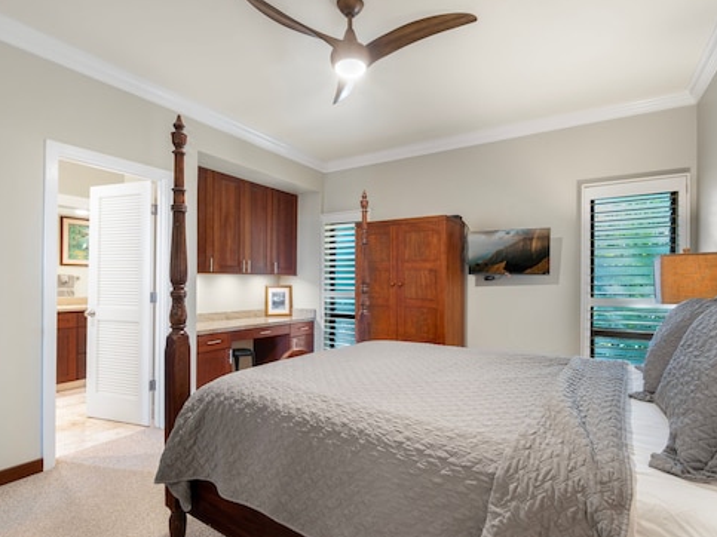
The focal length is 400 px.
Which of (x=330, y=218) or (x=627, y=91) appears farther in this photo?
(x=330, y=218)

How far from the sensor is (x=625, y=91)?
10.4 feet

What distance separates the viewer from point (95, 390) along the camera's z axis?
11.8 ft

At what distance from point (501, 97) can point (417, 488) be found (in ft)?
10.4

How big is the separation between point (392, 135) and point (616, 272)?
2.45m

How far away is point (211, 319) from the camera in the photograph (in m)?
4.49

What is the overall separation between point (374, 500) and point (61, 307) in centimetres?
477

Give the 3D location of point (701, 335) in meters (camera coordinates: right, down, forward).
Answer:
(1.05, 0.21, 1.19)

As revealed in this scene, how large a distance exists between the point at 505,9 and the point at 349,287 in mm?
3207

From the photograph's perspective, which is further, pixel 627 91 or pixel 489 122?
pixel 489 122

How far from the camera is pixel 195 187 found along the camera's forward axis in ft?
11.9

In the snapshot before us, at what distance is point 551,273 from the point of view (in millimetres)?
3658

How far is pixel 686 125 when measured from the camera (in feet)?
10.4

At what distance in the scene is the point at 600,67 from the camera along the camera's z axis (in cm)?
284

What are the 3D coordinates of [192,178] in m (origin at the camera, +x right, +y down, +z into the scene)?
(-1.47, -0.79, 3.58)

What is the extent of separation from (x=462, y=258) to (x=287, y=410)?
3033mm

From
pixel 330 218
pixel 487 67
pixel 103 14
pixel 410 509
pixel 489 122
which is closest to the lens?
pixel 410 509

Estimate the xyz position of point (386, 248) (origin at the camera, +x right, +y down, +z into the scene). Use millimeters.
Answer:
(285, -194, 3997)

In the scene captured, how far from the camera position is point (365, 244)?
3331 millimetres

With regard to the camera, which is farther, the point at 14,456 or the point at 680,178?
the point at 680,178

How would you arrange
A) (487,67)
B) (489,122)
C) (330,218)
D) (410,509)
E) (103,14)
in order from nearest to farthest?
(410,509)
(103,14)
(487,67)
(489,122)
(330,218)

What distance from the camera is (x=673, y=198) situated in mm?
3223

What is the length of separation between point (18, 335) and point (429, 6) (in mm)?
3166
